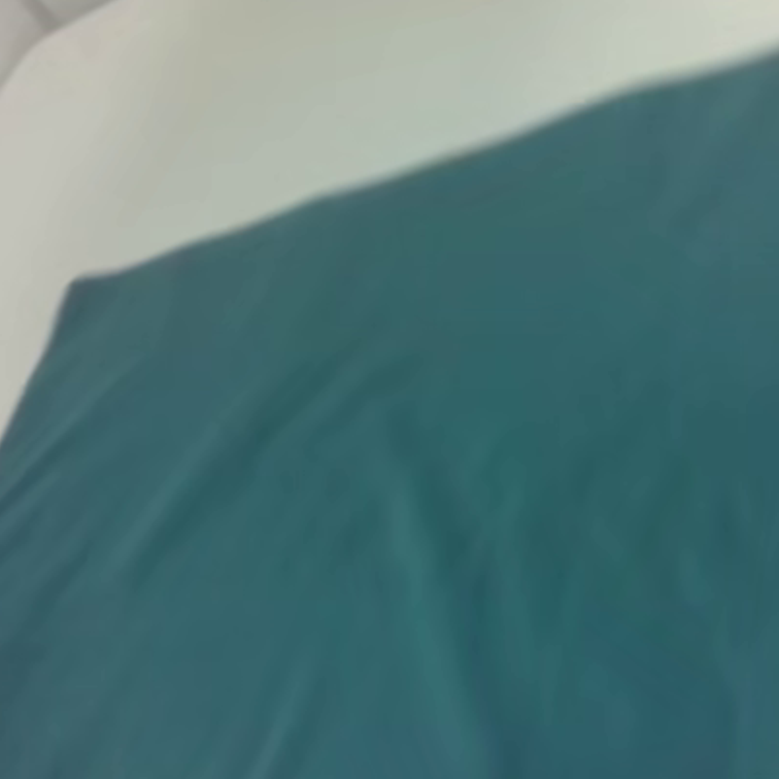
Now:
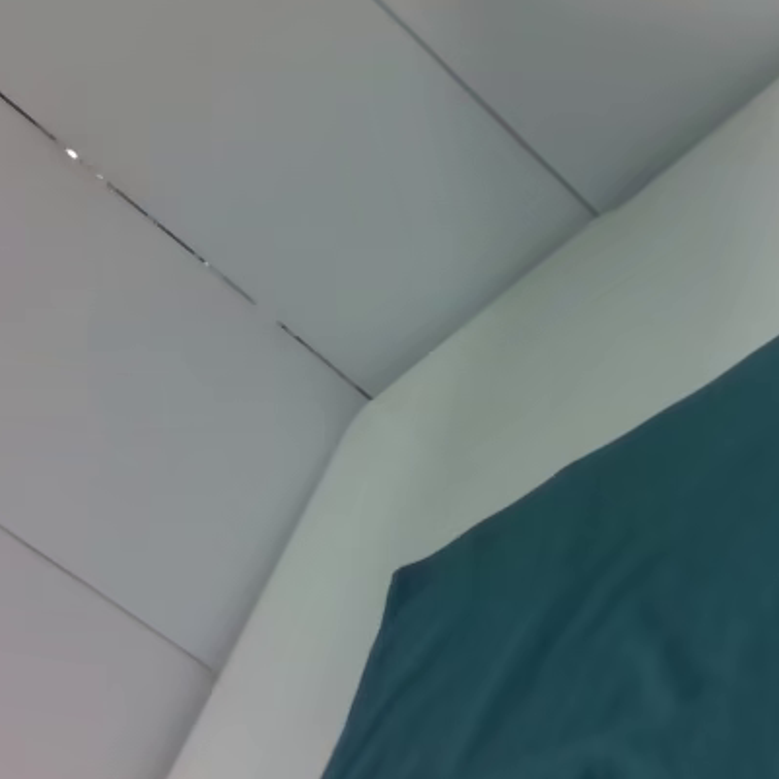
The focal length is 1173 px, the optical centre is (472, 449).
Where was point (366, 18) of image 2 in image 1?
out of view
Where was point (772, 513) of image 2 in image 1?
[574, 335]
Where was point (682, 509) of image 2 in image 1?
[458, 298]
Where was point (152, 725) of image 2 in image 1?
out of view
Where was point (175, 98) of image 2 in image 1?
out of view
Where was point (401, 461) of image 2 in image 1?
[86, 128]
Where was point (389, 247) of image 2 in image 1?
out of view
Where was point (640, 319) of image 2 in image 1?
[421, 23]
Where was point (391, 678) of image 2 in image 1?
[52, 420]
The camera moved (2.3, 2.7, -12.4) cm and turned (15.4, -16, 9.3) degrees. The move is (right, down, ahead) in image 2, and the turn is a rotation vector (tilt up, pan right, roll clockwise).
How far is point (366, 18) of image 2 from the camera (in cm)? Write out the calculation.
Match in image 1: out of view, so can't triangulate
Depth by eye ≈ 98.9 cm
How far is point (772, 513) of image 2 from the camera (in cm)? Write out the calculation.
Match in image 1: (574, 335)
Lens distortion: small
With the camera's turn undone = (574, 335) rotated by (-15.4, 16, -9.3) degrees = (929, 612)
Parallax in x = 929 − 772 = 157 px
Pixels from centre = 929 − 472 = 457 px
Depth = (focal length × move right − pixels from centre × move ahead) ÷ parallax = (1173 × 2.3 − 457 × (-12.4)) ÷ 157 = (2697.9 − (-5666.8)) ÷ 157 = 8364.7 ÷ 157 = 53.3 cm
